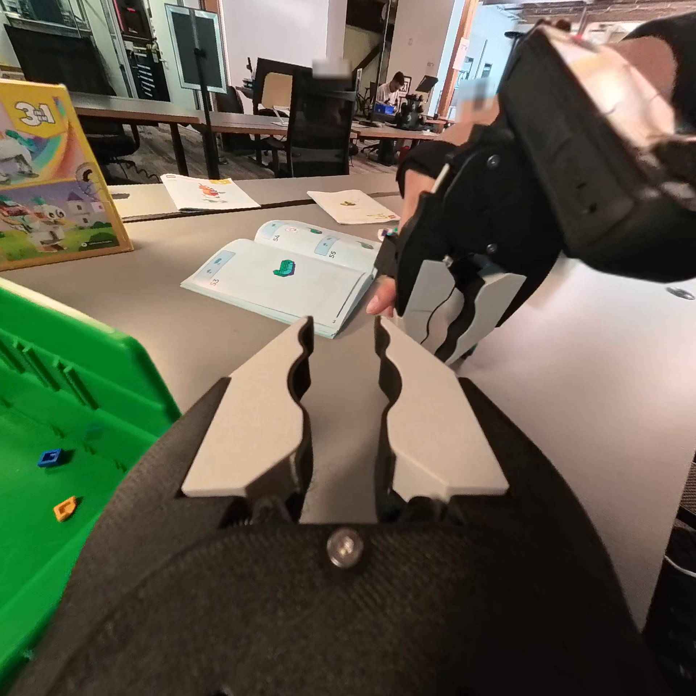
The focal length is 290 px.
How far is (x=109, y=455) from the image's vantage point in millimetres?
155

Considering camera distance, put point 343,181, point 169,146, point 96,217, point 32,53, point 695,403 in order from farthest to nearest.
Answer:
1. point 169,146
2. point 32,53
3. point 343,181
4. point 96,217
5. point 695,403

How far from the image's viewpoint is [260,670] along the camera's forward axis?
0.038m

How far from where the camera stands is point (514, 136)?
12.4 cm

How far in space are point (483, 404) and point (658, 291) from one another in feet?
1.832

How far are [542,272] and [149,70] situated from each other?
7342 mm

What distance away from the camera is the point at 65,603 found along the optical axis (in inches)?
1.87

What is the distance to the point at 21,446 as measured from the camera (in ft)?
0.531

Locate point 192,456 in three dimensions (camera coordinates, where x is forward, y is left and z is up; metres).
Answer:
(0.069, 0.037, -0.026)

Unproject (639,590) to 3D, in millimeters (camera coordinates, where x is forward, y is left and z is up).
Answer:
(148, -148, -123)

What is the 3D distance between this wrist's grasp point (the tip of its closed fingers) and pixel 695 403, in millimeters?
332

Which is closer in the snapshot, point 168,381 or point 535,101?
point 535,101

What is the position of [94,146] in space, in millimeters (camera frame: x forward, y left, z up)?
(2030, 1760, 1402)

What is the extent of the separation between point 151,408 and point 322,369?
13.9 cm

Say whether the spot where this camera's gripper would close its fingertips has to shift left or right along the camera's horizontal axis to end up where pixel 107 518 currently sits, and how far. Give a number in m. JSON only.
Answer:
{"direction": "left", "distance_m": 0.047}

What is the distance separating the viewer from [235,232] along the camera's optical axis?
1.346 ft

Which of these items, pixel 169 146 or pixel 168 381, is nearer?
pixel 168 381

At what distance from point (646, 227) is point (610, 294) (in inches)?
17.65

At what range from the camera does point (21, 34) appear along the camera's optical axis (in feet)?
6.135

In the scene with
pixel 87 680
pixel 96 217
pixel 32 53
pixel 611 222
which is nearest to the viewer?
pixel 87 680

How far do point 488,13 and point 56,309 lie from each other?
777.8 centimetres

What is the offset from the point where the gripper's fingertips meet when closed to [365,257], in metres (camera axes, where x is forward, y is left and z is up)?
(0.215, -0.021, 0.099)

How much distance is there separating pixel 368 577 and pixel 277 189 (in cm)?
66.4

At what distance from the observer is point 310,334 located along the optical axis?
0.124 meters

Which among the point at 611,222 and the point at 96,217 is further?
the point at 96,217

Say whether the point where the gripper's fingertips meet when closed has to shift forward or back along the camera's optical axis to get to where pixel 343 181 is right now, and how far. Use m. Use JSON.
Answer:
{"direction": "forward", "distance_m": 0.555}

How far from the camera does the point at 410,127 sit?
3.067 m
